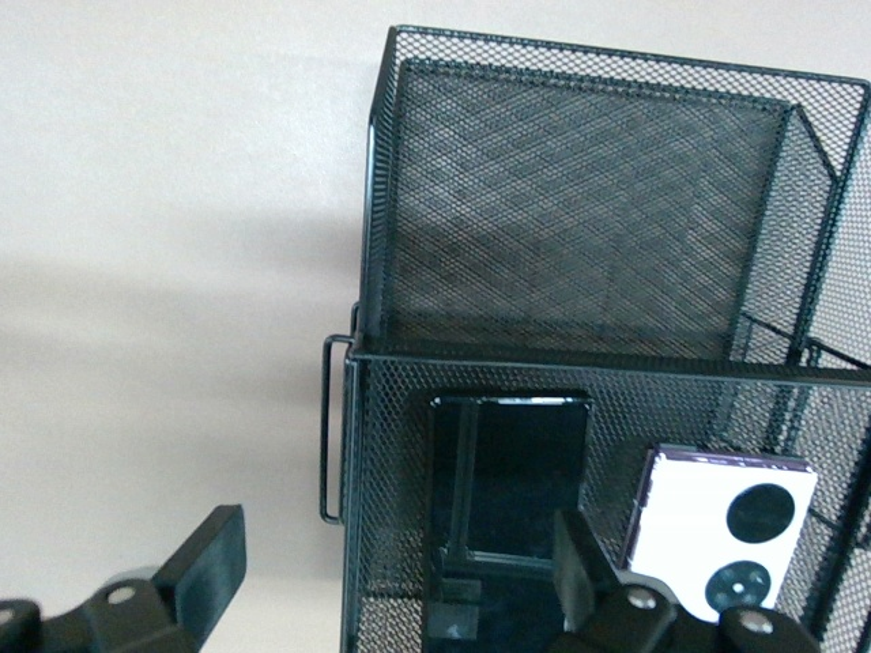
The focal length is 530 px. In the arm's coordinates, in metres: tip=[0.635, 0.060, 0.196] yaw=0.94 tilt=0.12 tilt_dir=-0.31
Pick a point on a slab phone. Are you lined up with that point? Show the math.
Slab phone: at (505, 497)
Spot straight below the gripper: (406, 428)
Gap right in the picture ~ 0.043 m
Gap up in the picture ~ -0.030 m
Picture right, in the arm's axes = (cos(yaw), sin(yaw)) = (cos(0.94), sin(0.94)) = (0.590, 0.808)
Picture up, in the arm's axes = (-sin(yaw), cos(yaw)) = (-0.808, 0.590)
Move = gap right * picture right + gap up * picture up = 0.043 * (0.590, 0.808) + (-0.030) * (-0.808, 0.590) = (0.050, 0.017) m
Goal = tip + move = (0.635, 0.060) + (0.050, 0.017) = (0.685, 0.077) m
Length of the move = sqrt(0.050**2 + 0.017**2) = 0.053 m
Lined up (within 0.02 m)? 0.053 >= 0.02, so no
